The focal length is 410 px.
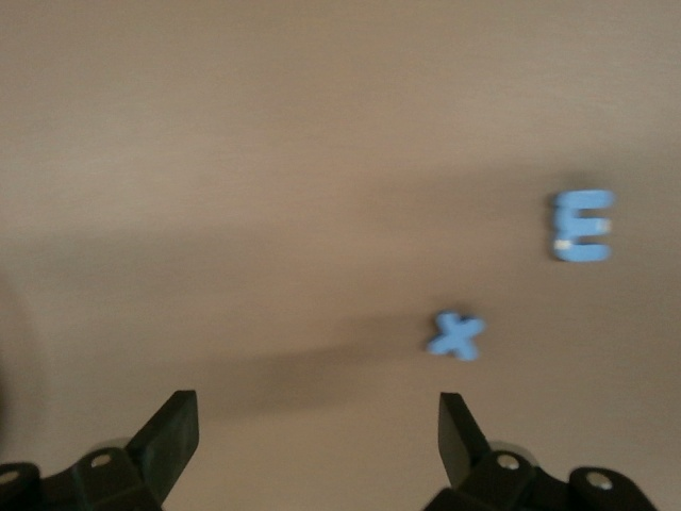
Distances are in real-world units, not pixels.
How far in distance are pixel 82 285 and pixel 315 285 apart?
0.132m

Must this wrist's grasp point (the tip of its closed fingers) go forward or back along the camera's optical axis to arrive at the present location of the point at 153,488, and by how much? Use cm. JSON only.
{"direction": "back", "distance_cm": 4.6}

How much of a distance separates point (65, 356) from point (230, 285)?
0.360 feet

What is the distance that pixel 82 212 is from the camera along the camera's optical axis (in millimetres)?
223

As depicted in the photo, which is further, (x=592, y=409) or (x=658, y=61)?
(x=592, y=409)

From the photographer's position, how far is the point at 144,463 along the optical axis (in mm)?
114

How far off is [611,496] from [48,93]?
28.0 centimetres

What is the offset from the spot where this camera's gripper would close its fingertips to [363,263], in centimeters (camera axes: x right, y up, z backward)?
(2.1, 6.0, -5.8)

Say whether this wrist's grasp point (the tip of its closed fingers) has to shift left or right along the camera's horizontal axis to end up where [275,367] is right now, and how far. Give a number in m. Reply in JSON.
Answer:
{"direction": "left", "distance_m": 0.029}

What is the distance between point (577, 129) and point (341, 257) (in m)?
0.136

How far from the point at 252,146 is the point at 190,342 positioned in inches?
4.54

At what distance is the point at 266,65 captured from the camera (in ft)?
0.672

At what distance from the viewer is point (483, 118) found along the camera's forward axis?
206 mm

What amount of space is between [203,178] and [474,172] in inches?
5.54

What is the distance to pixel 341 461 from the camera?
0.247 metres

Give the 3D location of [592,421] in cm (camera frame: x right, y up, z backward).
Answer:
(14.3, -9.3, -23.6)

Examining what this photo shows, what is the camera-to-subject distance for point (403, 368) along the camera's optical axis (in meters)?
0.234

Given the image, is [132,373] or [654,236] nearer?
[654,236]

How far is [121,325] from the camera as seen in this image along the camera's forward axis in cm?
23.4

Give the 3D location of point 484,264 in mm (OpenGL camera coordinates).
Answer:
(75, -2, -221)

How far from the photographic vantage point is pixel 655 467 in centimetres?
24.1

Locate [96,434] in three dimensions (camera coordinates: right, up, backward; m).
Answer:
(-0.151, -0.106, -0.249)

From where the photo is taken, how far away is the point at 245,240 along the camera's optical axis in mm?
222

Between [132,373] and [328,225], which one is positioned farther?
[132,373]

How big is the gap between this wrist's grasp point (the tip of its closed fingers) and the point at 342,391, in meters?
0.075
